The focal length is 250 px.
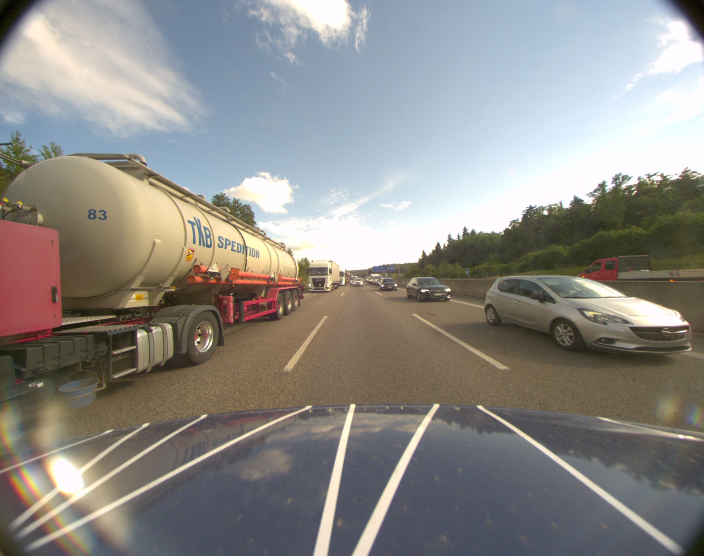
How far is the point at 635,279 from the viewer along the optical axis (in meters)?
15.1

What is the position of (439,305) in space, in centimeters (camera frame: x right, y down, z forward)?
(476, 135, 1363)

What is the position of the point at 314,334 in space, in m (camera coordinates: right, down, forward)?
(-1.18, 1.63, 7.57)

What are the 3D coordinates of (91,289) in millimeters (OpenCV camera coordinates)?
(-3626, 123, 3427)

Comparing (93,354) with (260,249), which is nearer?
(93,354)

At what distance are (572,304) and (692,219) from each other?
42.3m

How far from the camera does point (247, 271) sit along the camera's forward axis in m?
7.30

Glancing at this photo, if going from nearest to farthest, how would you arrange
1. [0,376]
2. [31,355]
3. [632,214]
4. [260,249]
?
[0,376], [31,355], [260,249], [632,214]

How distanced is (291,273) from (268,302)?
333 centimetres

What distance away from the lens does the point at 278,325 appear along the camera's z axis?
9.01 meters

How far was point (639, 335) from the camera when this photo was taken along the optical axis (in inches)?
161

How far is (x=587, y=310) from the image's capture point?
4.72 m

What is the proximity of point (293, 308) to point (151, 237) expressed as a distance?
8.19m

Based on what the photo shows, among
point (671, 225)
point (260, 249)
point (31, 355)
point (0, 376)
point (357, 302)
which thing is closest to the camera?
point (0, 376)

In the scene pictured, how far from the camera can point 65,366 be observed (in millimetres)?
2644

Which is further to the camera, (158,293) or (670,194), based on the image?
(670,194)

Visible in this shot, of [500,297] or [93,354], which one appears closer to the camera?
[93,354]

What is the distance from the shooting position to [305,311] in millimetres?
12955

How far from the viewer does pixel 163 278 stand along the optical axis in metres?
4.26

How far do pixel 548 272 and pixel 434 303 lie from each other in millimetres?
34794

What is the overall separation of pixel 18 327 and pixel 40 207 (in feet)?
6.11

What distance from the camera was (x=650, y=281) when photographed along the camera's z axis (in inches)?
564

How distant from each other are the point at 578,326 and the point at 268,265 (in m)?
8.58
